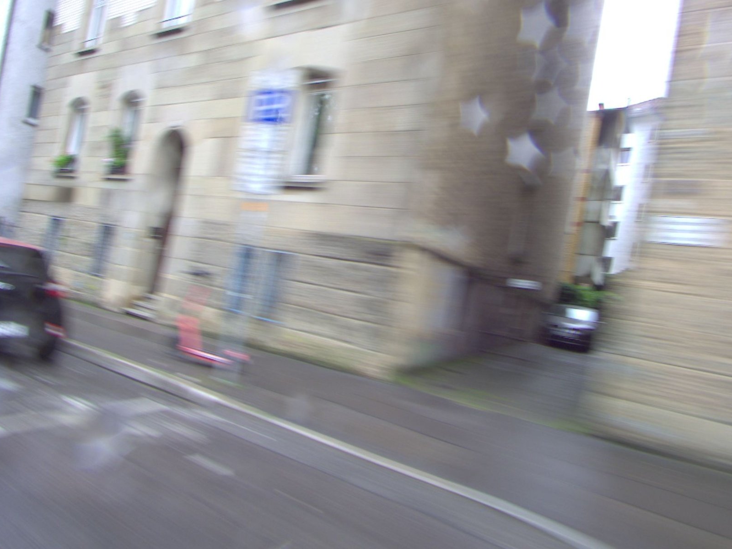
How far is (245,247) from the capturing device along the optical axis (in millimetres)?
8332

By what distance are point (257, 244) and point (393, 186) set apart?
112 inches

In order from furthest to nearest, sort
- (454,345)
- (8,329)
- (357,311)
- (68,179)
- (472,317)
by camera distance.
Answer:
1. (68,179)
2. (472,317)
3. (454,345)
4. (357,311)
5. (8,329)

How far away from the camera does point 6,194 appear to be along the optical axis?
1577 cm

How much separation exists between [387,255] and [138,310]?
660 cm

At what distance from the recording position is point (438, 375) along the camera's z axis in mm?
8117

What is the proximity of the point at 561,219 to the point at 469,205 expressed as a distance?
9.41 metres

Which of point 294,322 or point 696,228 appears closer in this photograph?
point 696,228

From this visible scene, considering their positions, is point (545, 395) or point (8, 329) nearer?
point (8, 329)

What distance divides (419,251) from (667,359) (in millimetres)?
3656

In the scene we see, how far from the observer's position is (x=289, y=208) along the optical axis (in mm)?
7976

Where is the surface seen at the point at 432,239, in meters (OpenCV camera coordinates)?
(1.12, -0.56, 7.63)

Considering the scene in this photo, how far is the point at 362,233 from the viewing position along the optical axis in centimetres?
707

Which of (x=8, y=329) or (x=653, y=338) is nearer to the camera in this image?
(x=653, y=338)

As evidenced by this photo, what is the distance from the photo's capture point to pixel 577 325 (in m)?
14.5

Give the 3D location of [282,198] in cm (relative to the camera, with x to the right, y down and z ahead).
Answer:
(-149, -129, 806)

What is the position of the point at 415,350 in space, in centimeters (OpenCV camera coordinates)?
(82, 121, 747)

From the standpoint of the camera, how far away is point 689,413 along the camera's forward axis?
461 centimetres

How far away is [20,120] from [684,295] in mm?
19608

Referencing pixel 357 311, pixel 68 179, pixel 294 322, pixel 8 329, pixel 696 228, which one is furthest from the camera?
pixel 68 179

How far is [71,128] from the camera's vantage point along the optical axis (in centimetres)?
1287

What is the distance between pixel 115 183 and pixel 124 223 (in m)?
1.13

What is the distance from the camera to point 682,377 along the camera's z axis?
4.69 m
